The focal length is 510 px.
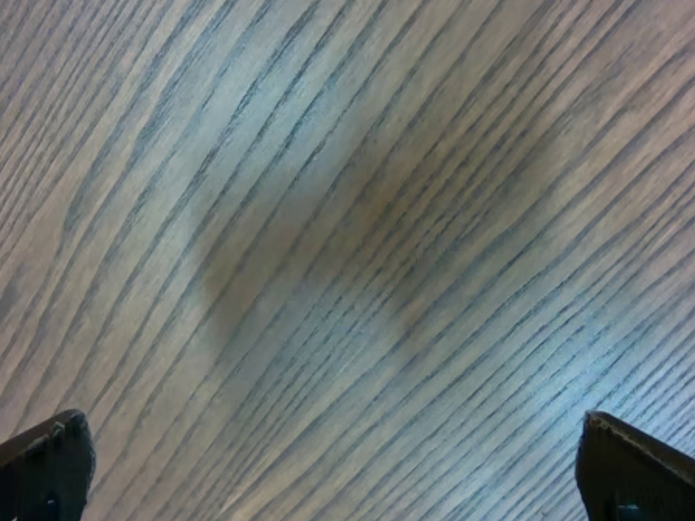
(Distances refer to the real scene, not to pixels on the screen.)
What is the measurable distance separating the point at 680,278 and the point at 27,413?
25.3 cm

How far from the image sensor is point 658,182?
172 millimetres

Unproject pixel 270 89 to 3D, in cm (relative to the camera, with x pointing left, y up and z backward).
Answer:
(2.6, 5.8, -16.8)

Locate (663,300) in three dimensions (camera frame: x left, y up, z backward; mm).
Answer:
(-112, -14, -182)

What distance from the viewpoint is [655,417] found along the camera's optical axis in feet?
0.630

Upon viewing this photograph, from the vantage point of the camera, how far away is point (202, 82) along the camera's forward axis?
16.8 centimetres

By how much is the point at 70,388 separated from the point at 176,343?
1.91 inches

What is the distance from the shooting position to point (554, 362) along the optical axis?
18.8 cm

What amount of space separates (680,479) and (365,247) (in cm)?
12.2

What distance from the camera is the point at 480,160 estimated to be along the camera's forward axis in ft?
0.564

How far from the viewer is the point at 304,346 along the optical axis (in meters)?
0.188

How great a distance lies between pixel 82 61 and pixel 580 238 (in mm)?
182

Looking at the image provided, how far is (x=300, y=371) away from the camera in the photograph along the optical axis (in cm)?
19.1

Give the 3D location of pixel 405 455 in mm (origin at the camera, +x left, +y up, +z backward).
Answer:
(-22, -76, -198)

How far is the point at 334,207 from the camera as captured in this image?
17.6 centimetres

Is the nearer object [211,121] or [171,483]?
[211,121]

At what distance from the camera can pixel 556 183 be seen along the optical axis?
0.173m

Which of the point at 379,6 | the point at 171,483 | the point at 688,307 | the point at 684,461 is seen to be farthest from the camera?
the point at 171,483

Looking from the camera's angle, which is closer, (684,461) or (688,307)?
(684,461)

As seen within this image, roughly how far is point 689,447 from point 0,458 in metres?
0.222

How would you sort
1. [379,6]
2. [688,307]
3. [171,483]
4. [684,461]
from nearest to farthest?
[684,461], [379,6], [688,307], [171,483]

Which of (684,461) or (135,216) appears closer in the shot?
(684,461)

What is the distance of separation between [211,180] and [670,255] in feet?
0.534
